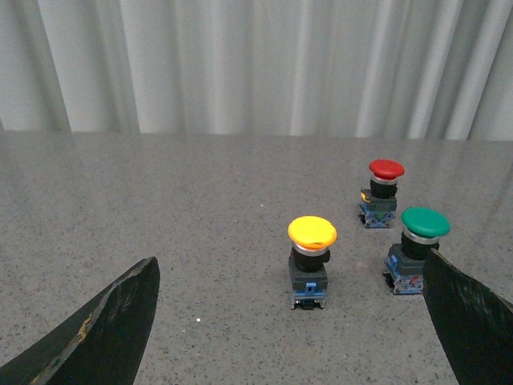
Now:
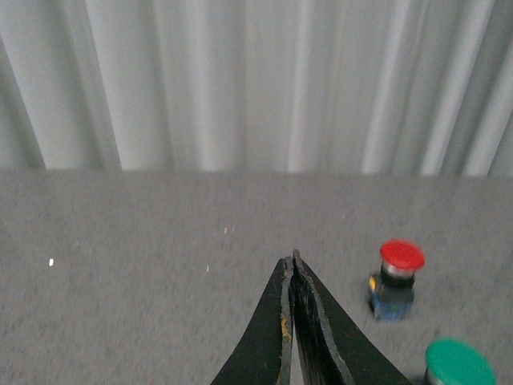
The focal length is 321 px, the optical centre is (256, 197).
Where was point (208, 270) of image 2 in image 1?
[225, 197]
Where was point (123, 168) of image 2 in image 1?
[142, 131]
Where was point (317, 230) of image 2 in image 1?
[316, 173]
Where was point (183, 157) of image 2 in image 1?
[196, 121]
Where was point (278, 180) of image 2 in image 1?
[281, 141]
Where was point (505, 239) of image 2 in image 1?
[477, 181]
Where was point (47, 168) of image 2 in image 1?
[73, 130]
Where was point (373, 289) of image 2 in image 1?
[363, 201]
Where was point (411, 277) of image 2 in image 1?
[394, 185]
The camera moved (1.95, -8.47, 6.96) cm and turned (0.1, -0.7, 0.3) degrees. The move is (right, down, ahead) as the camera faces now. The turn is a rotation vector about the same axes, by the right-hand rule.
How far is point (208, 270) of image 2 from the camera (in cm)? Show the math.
Match in image 1: (225, 197)
Lens distortion: small
Corrected for the turn = (225, 197) rotated by (-0.1, 0.7, -0.3) degrees = (229, 198)
Disparity in y = 198 − 270 = -72 px
Pixels from centre = 198 − 197 = 1 px
Depth = (focal length × move down − pixels from centre × move ahead) ÷ disparity = (321 × (-8.47) − 1 × 6.96) ÷ (-72) = (-2718.87 − 6.96) ÷ (-72) = -2725.83 ÷ (-72) = 37.9 cm
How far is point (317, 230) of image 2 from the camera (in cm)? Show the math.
Match in image 1: (316, 173)
Lens distortion: small
Corrected for the turn = (316, 173) rotated by (-0.1, 0.7, -0.3) degrees = (320, 173)
Disparity in y = 173 − 230 = -57 px
Pixels from centre = 173 − 197 = -24 px
Depth = (focal length × move down − pixels from centre × move ahead) ÷ disparity = (321 × (-8.47) − (-24) × 6.96) ÷ (-57) = (-2718.87 − (-167.04)) ÷ (-57) = -2551.83 ÷ (-57) = 44.8 cm
